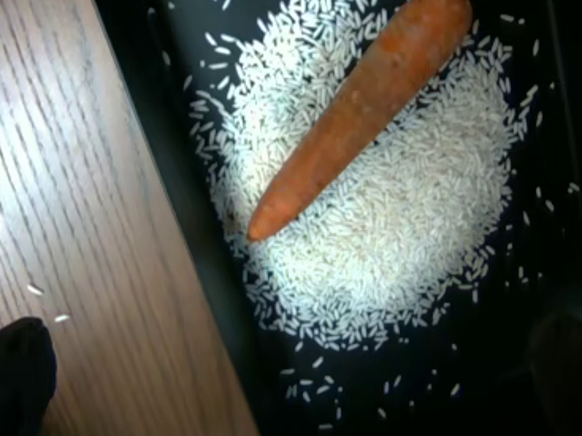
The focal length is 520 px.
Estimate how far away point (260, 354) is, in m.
0.249
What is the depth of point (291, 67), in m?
0.216
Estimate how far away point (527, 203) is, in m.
0.245
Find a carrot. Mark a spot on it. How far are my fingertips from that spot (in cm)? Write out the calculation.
Where the fingertips would meet: pixel (284, 343), depth ≈ 9.5 cm
Carrot: pixel (409, 51), depth ≈ 19.4 cm
Forward = object depth - fingertip depth = 19.4 - 9.5 = 9.9 cm
Right of the fingertips ≈ 4.6 cm
Down from the fingertips ≈ -7.5 cm
Total distance = sqrt(forward^2 + right^2 + down^2) = sqrt(9.9^2 + 4.6^2 + (-7.5)^2) = 13.2 cm
